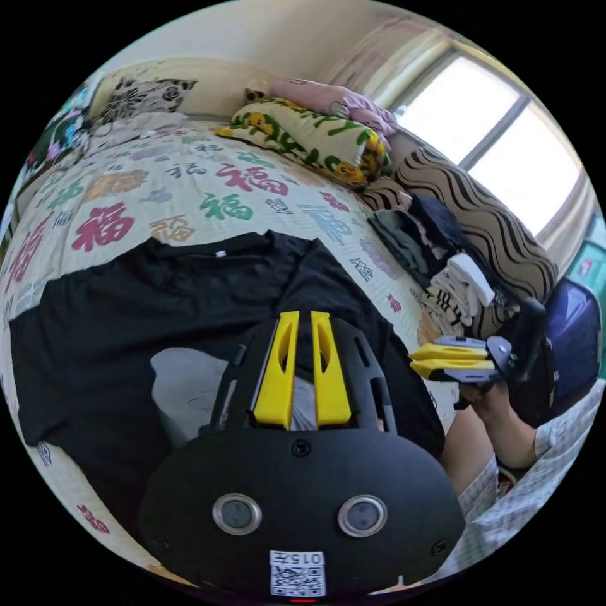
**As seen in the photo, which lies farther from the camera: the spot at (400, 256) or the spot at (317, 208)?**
spot at (400, 256)

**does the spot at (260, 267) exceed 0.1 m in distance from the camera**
yes

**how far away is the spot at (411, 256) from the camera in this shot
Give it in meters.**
0.503

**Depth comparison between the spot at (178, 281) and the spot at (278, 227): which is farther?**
spot at (278, 227)

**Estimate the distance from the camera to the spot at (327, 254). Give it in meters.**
0.309

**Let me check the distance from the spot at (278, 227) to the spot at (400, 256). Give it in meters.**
0.412

